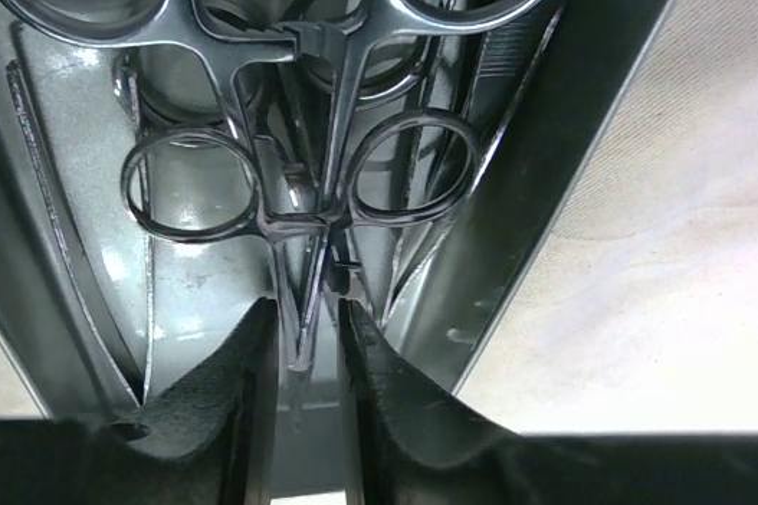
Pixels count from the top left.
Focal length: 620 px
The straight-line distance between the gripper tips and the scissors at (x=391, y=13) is 81 mm.
